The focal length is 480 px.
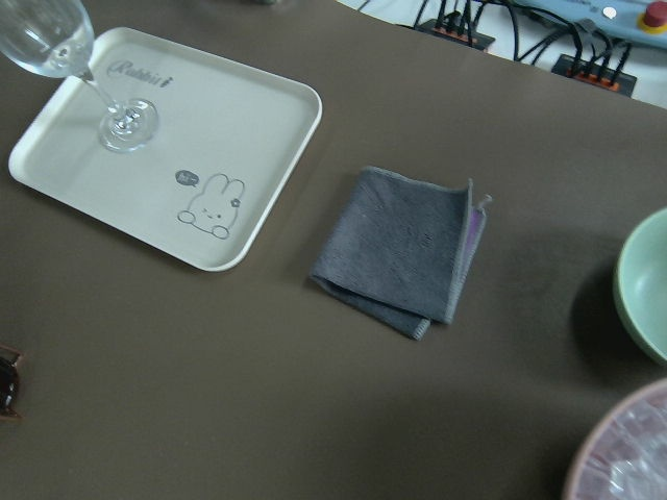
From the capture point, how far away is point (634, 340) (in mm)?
371

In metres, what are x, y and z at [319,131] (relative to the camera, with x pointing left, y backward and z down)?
(0.016, -0.502, -0.122)

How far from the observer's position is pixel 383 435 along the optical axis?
388 millimetres

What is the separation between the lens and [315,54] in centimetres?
53.8

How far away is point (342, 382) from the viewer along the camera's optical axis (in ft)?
1.33

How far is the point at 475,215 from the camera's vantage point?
44.3cm

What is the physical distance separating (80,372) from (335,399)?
0.24 metres

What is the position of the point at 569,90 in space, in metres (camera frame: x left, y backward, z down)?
(-0.234, -0.480, -0.158)

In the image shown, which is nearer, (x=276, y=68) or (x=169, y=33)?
(x=276, y=68)

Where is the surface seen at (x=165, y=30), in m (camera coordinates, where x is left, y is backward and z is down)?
(0.206, -0.583, -0.264)

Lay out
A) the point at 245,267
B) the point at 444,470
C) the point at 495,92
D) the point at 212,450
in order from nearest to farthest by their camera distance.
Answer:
1. the point at 444,470
2. the point at 212,450
3. the point at 245,267
4. the point at 495,92

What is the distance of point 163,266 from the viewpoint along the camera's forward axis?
1.541 feet

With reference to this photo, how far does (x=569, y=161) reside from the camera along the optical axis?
452 mm

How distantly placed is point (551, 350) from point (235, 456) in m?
0.27

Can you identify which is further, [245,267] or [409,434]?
[245,267]

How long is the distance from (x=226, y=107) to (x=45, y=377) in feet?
1.06

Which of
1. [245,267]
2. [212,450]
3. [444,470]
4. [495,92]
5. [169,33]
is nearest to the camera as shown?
[444,470]

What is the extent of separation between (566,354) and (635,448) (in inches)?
3.16

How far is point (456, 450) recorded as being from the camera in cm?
37.7

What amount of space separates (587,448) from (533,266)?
0.16m

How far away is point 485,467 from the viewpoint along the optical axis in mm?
370

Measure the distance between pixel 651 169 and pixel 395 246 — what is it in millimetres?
245
